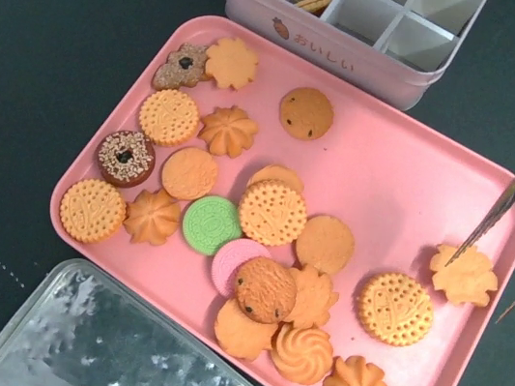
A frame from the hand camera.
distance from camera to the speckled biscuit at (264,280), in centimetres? 28.0 cm.
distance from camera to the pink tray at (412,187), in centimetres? 31.2 cm.
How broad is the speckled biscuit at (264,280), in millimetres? 40 mm.
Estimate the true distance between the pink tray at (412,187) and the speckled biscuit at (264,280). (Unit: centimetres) 13.3 cm.
